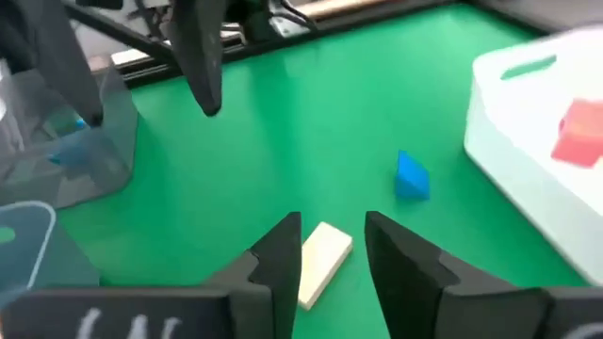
If the image's left-right axis were reversed, which side of the blue block @ x=413, y=177 would the tan block @ x=320, y=259 be on: left or right?
(a) right (b) left
a
Coming at the blue block @ x=413, y=177 from the side opposite the gripper: is that from the left or right in the image?
(a) left (b) right
b
